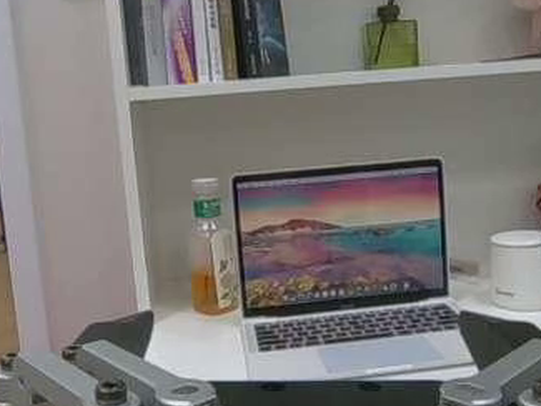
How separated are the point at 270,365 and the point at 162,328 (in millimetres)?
235

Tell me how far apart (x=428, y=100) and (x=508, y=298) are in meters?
0.440

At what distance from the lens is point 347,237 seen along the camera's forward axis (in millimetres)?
920

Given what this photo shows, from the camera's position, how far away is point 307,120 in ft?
3.889

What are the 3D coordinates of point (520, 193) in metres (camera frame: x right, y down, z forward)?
(0.478, -0.018, 1.245)

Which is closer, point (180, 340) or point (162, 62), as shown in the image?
point (180, 340)

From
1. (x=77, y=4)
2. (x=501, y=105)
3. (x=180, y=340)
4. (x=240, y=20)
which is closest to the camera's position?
(x=180, y=340)

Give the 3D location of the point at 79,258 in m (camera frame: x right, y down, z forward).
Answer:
(-0.344, 0.100, 1.186)

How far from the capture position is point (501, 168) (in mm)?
1234

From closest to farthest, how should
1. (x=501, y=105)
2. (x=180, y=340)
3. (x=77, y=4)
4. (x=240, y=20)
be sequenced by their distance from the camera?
(x=180, y=340) < (x=240, y=20) < (x=77, y=4) < (x=501, y=105)

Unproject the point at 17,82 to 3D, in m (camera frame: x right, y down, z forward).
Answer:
(-0.437, -0.209, 1.124)

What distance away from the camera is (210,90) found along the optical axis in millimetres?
915

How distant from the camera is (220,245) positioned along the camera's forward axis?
972 millimetres

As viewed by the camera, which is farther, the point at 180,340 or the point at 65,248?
the point at 65,248

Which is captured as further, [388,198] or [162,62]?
[162,62]

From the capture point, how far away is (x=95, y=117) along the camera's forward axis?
114.9 centimetres

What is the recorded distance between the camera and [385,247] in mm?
927

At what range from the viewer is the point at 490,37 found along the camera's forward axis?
1191 mm

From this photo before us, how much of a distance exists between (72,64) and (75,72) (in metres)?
0.015

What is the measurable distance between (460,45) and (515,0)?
5.03 inches

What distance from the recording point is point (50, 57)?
1.128 metres

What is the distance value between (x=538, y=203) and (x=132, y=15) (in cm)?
80.1

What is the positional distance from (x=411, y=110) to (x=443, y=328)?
0.499m
